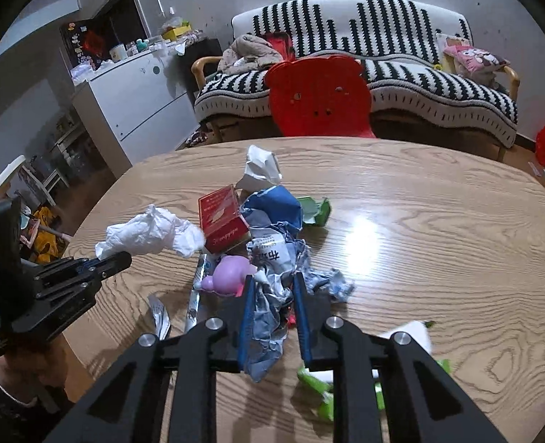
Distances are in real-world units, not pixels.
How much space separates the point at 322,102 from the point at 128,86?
3.919 ft

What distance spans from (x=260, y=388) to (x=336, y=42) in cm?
149.3

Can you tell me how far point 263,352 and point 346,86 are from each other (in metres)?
0.74

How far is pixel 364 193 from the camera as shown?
29.0 centimetres

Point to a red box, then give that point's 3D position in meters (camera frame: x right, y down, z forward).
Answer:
[221,216], at (-0.060, -0.005, 0.257)

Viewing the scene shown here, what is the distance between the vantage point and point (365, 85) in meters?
0.57

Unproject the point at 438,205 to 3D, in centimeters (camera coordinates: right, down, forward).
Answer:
(23.1, -2.5, 24.5)

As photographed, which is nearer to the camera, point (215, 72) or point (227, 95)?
point (227, 95)

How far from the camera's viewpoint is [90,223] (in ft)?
1.43

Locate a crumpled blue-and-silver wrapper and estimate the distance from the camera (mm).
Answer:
(273, 251), 125 mm

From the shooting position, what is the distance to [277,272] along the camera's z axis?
12.3 cm

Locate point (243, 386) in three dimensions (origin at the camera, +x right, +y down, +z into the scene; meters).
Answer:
(-0.027, 0.154, 0.164)

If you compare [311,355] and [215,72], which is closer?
[311,355]

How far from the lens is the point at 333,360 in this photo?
6.4 cm

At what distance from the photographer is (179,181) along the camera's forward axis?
0.43 metres

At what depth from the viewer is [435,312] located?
0.16 meters

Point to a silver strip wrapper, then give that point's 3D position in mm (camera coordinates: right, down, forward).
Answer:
(196, 298), at (-78, 78, 206)

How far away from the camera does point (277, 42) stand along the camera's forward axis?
3.346 ft

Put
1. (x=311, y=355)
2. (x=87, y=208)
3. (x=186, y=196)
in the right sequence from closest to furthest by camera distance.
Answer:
(x=311, y=355), (x=186, y=196), (x=87, y=208)

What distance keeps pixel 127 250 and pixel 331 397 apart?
0.22 meters
